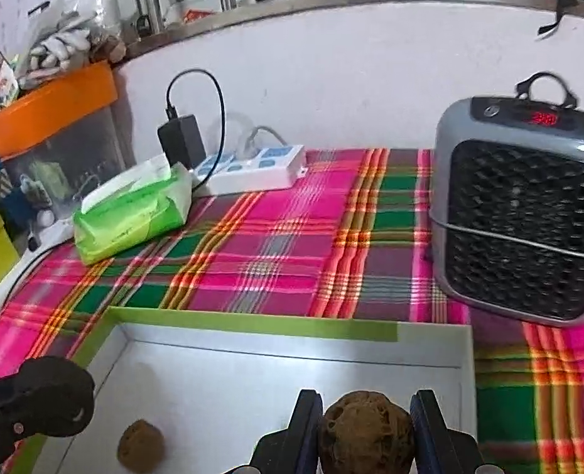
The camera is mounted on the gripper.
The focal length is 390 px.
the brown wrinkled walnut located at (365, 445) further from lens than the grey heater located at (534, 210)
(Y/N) N
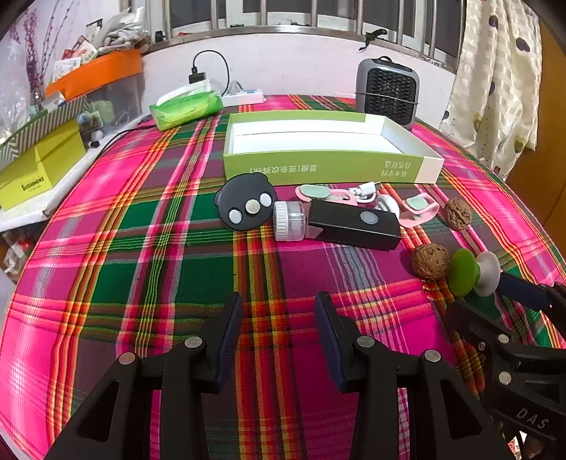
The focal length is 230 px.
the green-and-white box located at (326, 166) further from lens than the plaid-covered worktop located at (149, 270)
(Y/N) Y
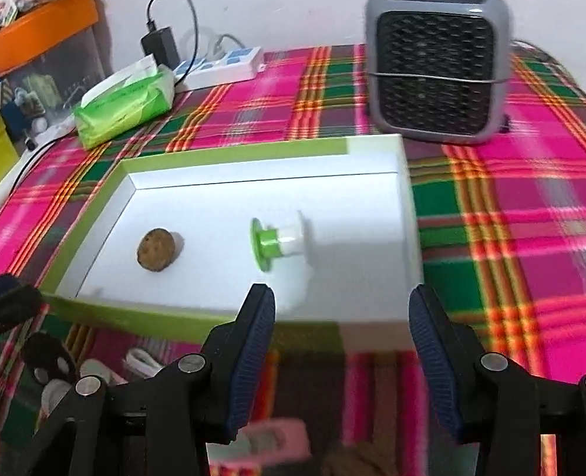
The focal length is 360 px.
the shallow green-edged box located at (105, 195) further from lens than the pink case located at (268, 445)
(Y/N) Y
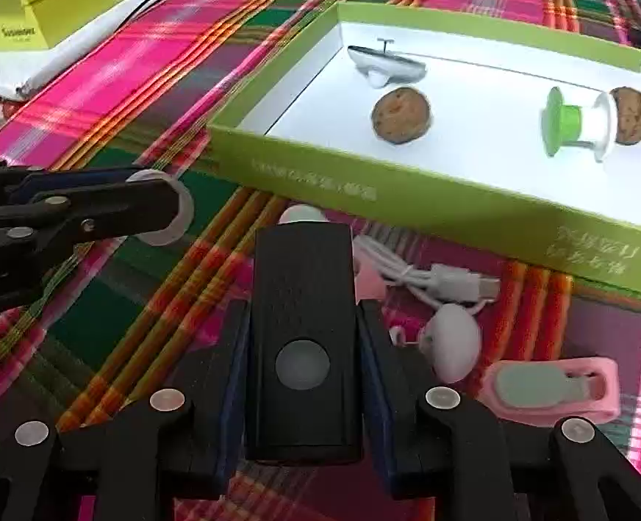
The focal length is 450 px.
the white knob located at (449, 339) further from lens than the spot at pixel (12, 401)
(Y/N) N
